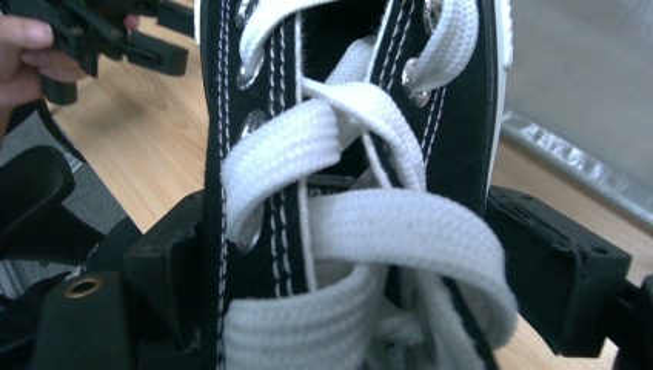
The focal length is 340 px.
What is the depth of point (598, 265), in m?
0.063
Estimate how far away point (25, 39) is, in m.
0.220
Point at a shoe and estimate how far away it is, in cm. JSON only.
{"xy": [354, 281], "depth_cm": 5.4}
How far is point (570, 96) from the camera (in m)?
0.256
